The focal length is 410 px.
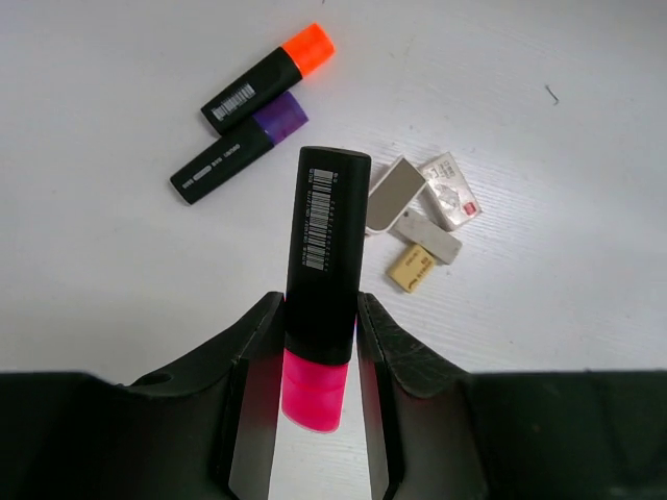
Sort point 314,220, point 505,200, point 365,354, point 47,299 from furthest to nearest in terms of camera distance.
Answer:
point 505,200
point 47,299
point 314,220
point 365,354

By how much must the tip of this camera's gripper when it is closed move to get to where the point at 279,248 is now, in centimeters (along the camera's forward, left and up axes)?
(15.3, 3.6, 2.2)

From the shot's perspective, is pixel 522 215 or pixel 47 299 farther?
pixel 522 215

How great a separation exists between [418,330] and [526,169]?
6.34 inches

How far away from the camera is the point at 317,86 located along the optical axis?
12.05 inches

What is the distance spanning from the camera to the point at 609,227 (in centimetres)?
35.0

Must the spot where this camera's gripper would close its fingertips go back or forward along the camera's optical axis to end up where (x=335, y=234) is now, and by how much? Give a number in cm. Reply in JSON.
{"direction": "back", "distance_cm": 2.1}

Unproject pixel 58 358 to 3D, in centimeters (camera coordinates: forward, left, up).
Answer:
(27.8, 19.1, -7.1)

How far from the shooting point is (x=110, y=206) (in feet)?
0.93

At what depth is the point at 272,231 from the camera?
0.30 metres

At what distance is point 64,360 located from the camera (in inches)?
10.97

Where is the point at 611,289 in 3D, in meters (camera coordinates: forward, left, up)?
(0.351, -0.239, -0.029)

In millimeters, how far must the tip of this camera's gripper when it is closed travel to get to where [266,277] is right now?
158

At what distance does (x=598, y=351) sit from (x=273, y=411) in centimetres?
34.6

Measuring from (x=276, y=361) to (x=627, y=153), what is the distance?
0.38 metres

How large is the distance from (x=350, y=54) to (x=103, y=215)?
21.6 cm

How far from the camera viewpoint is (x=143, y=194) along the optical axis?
0.29m

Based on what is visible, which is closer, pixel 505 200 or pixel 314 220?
pixel 314 220

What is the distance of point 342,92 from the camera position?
30.9cm

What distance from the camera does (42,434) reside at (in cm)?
3.1

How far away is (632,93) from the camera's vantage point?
35.2 centimetres

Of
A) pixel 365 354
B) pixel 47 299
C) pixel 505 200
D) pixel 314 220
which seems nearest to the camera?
pixel 365 354

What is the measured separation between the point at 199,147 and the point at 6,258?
14.9cm

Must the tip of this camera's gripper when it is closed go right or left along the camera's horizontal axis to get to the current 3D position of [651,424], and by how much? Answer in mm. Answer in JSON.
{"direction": "right", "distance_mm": 30}

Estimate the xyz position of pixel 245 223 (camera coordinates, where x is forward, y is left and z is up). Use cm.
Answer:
(29.8, 6.7, 2.4)

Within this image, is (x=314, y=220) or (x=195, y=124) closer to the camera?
(x=314, y=220)

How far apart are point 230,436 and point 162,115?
0.911 feet
